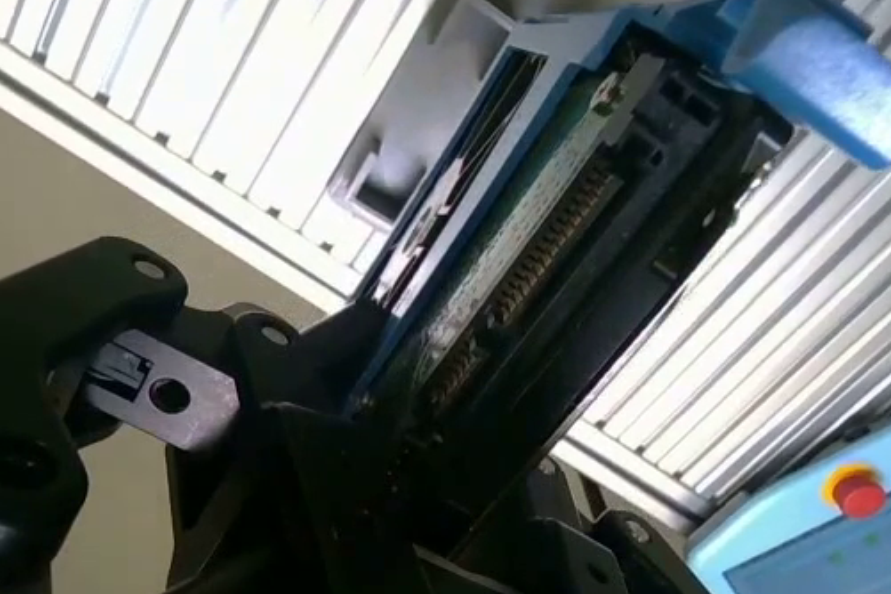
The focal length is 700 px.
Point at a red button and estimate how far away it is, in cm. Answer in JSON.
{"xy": [859, 497], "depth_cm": 47.7}
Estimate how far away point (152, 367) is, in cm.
9.9
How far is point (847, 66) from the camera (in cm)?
7.7
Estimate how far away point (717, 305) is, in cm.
47.4
